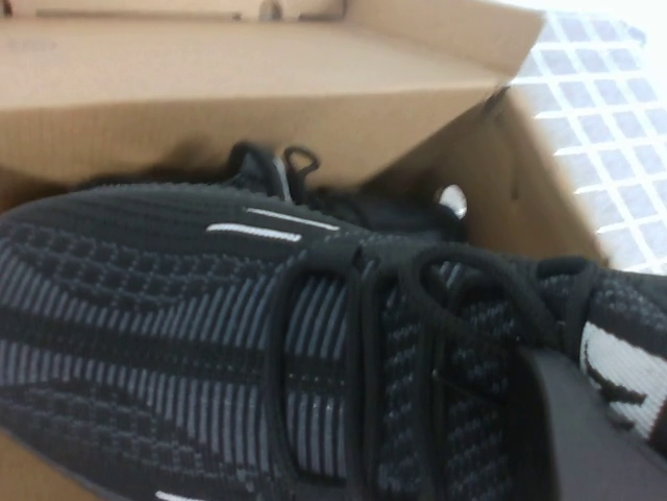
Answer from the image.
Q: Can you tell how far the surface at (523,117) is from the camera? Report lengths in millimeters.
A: 364 millimeters
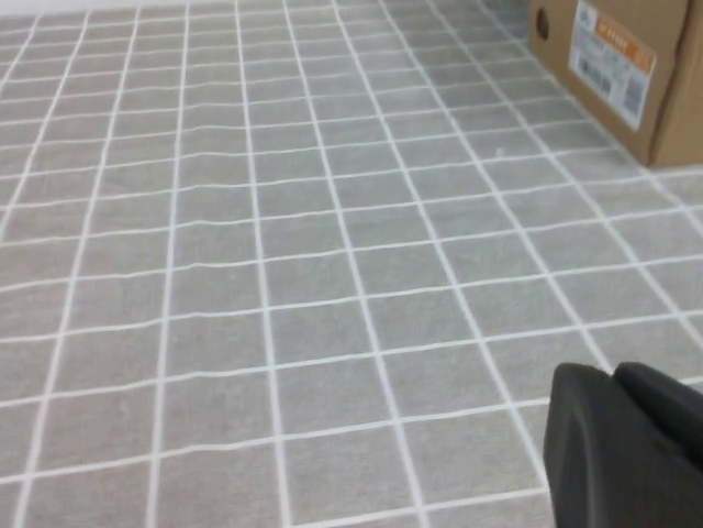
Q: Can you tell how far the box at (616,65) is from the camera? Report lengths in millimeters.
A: 437 millimeters
